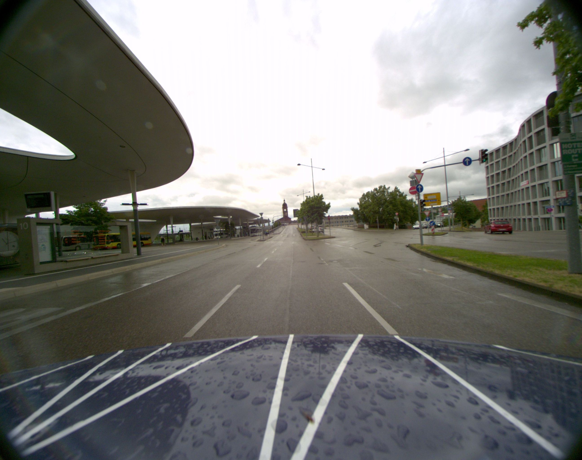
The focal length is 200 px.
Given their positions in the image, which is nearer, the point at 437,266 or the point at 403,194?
the point at 437,266

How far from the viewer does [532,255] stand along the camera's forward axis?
9597mm

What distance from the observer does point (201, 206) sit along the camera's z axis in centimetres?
4396

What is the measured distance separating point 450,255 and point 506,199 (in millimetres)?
75142

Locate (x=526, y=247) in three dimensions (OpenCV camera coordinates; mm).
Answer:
(13968, 902, 12174)

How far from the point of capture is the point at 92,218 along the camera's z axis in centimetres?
3640

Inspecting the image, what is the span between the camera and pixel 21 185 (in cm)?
1818

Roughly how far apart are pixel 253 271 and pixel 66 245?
34.3ft

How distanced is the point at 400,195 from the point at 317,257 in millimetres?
59947

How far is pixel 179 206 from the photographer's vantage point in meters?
42.6

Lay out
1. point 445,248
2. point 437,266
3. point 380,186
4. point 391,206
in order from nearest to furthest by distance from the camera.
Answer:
point 437,266 → point 445,248 → point 391,206 → point 380,186

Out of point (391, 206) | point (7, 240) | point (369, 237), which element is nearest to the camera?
point (7, 240)

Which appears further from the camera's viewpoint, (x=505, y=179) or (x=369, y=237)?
(x=505, y=179)

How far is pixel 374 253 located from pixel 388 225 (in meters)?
52.1

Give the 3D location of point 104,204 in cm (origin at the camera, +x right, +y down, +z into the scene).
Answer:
(-3605, -521, 3920)

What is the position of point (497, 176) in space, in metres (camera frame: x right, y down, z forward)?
(65.05, -17.48, 64.68)

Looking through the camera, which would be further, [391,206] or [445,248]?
[391,206]

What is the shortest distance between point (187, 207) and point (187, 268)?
123 ft

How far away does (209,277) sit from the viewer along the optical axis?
26.1ft

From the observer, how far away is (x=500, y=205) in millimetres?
62980

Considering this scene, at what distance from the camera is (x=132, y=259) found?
14361 mm

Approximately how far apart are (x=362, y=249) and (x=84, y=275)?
15357 millimetres

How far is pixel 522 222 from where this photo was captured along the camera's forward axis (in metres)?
50.9
